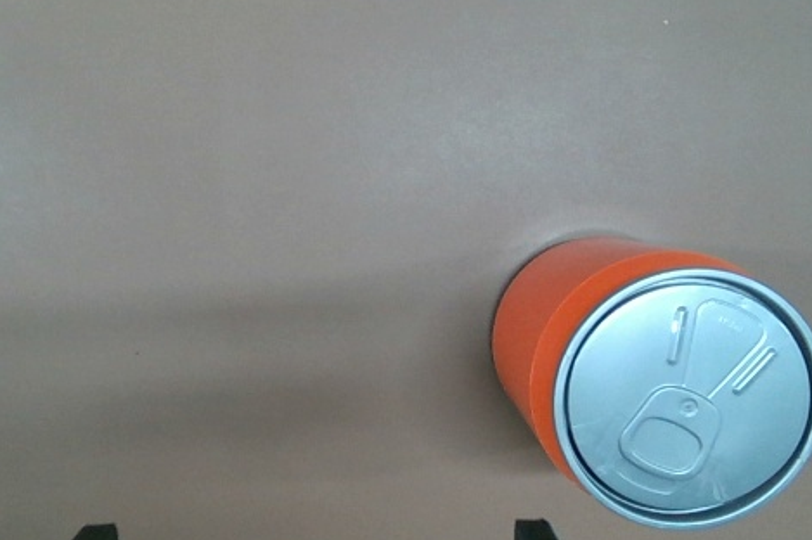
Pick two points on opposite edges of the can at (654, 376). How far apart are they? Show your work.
True span ≈ 16.2 cm
Opposite edges: (581, 485), (731, 264)
Apparent span = √((731 − 581)² + (485 − 264)²) = 267 px
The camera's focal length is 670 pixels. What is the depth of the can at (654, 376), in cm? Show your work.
Distance = focal length × true span ÷ apparent span = 670 × 16.2 ÷ 267 = 40.7 cm
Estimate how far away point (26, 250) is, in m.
0.63
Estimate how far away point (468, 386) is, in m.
0.62
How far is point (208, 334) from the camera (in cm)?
62.6
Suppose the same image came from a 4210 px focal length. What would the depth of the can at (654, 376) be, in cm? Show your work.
Distance = focal length × true span ÷ apparent span = 4210 × 16.2 ÷ 267 = 255.4 cm
